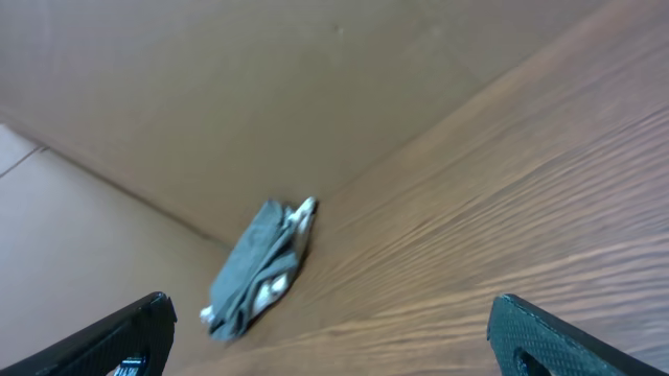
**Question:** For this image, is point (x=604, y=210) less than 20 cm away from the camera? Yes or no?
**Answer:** No.

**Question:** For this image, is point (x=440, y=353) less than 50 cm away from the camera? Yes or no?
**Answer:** Yes.

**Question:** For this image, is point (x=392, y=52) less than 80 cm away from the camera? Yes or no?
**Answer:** Yes.

